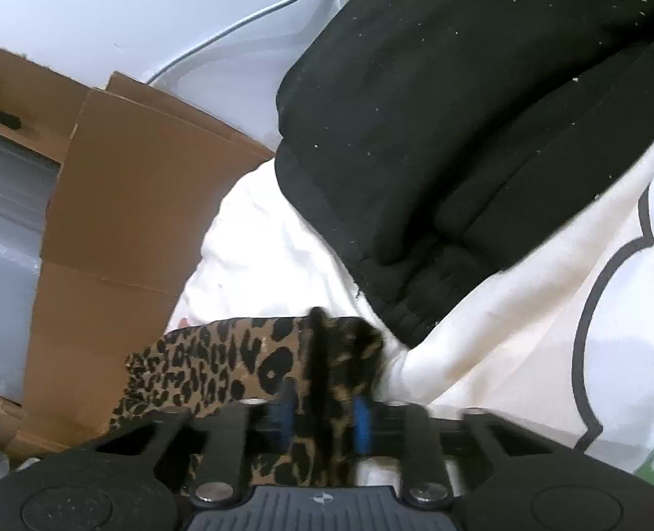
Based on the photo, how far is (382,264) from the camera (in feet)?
0.499

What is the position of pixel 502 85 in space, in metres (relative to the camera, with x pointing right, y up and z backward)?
(0.066, 0.071, -0.115)

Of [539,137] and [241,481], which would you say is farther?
[539,137]

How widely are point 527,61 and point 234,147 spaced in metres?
0.312

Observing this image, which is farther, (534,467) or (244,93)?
(244,93)

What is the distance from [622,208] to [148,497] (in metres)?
0.137

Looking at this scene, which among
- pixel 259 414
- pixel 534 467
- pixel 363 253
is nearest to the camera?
pixel 534 467

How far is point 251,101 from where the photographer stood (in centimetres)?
36.4

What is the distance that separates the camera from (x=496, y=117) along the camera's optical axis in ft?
0.390

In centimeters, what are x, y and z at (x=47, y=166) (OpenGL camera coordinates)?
(-59.7, 23.6, -58.9)

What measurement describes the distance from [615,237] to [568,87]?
0.059m

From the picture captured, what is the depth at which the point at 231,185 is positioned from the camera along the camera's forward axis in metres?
0.387

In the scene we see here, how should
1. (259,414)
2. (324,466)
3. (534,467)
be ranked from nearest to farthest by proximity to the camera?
(534,467), (259,414), (324,466)

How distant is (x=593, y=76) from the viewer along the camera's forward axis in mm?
91

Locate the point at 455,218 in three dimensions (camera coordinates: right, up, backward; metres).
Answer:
(0.046, 0.018, -0.125)

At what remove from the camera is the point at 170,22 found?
0.289m

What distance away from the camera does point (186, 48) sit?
313 millimetres

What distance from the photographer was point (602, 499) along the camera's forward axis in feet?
0.130

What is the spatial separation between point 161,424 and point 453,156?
0.131 metres

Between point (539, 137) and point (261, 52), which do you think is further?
point (261, 52)

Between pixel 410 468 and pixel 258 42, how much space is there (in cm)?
39.7

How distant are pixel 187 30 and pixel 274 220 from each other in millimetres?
240

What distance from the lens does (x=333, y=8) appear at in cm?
29.6
